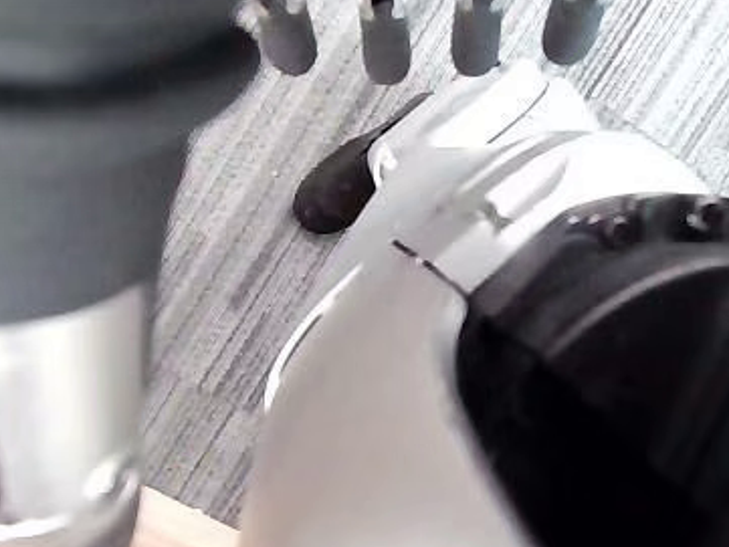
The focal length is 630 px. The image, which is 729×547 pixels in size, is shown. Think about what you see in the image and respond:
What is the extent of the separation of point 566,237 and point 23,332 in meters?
0.094

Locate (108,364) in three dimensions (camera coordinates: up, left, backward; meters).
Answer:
(-0.011, 0.030, -0.075)

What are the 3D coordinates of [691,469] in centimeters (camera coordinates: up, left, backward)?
(-2.6, -4.3, -8.7)

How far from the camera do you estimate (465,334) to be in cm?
11.5

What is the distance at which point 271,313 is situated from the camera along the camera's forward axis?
2.082 feet

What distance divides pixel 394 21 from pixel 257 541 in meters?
0.125

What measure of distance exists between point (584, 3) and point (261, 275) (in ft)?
1.650

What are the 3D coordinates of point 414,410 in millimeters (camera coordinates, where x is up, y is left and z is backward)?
(-22, -8, -105)

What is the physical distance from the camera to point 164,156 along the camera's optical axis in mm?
65

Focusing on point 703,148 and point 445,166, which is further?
point 703,148

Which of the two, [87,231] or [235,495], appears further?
[235,495]

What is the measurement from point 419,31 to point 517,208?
1.541 ft

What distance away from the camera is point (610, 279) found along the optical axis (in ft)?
0.346

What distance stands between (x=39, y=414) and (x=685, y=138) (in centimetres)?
69.7

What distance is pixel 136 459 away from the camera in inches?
3.58

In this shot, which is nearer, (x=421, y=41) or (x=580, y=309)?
(x=580, y=309)

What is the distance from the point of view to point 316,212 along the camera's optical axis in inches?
23.22

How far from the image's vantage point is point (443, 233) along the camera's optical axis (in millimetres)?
151

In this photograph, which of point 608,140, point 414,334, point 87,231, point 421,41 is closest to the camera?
point 87,231

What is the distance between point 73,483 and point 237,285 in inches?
21.60

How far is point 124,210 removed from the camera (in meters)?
0.065

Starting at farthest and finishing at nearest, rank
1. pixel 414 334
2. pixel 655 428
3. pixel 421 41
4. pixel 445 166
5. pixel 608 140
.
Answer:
pixel 421 41, pixel 445 166, pixel 608 140, pixel 414 334, pixel 655 428

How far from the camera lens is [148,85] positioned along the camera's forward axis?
0.058 meters
